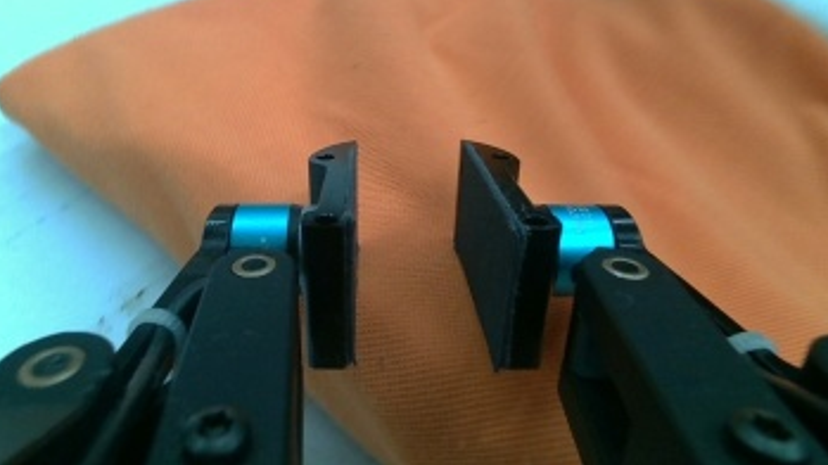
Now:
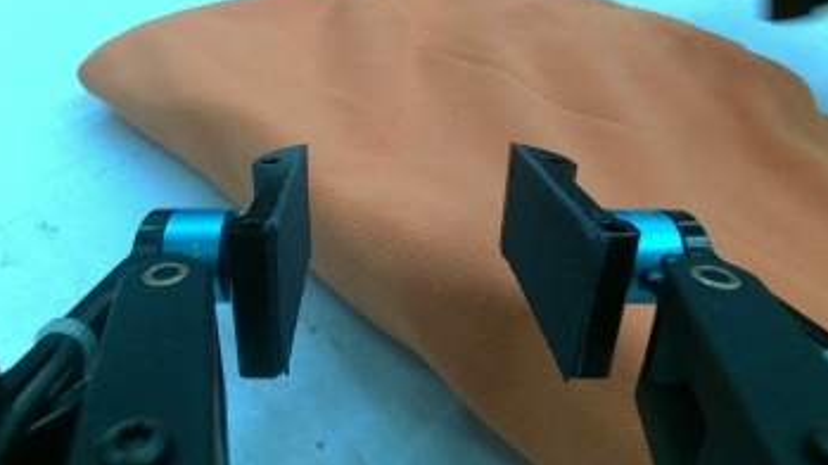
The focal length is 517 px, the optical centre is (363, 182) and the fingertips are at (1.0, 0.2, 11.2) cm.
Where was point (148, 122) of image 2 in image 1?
[82, 162]
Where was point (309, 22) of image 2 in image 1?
[297, 13]
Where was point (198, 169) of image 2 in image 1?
[141, 229]
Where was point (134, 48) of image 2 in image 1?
[72, 65]
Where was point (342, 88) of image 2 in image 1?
[339, 97]
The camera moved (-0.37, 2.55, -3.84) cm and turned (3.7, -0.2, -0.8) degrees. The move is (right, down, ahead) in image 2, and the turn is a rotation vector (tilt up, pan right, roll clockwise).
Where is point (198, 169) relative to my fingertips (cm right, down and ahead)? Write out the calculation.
Same point in image 1: (141, 229)
Lens distortion: small
Corrected for the turn = (141, 229) rotated by (-3.7, 0.2, 0.8) degrees = (141, 260)
Parallax in y = 260 - 169 = 91 px
Pixels from centre = 260 - 182 = 78 px
Depth = (focal length × move down - pixels from centre × move ahead) / parallax = (517 × 2.55 - 78 × (-3.84)) / 91 = (1318.35 - (-299.52)) / 91 = 1617.87 / 91 = 17.8 cm
Right of the camera = (x - centre x) × depth / focal length = (198 - 363) × 17.8 / 517 = -5.7 cm
Down from the camera = (y - centre y) × depth / focal length = (169 - 182) × 17.8 / 517 = -0.4 cm
From the fingertips = (right, down, depth) - fingertips = (-5.7, -0.4, 17.8) - (1.0, 0.2, 11.2) = (-6.7, -0.6, 6.6) cm
If I closed now, would that point be between the fingertips? no
